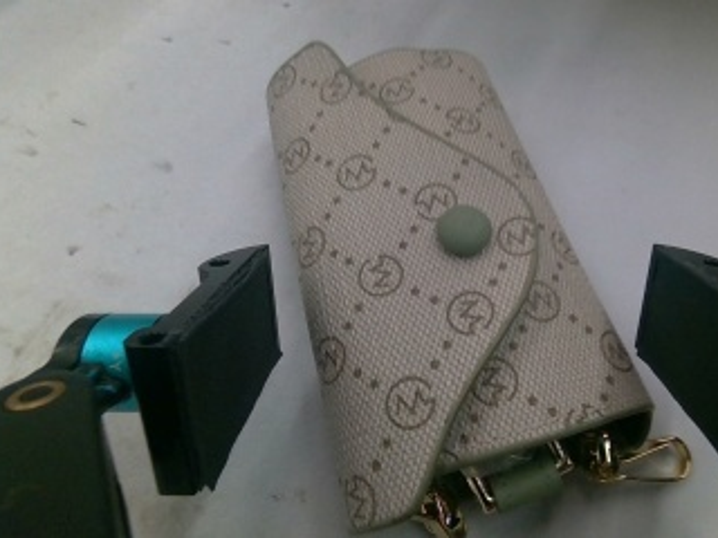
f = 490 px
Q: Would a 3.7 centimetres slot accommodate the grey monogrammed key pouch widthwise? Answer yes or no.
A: no
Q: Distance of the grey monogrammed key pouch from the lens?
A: 8.1 centimetres
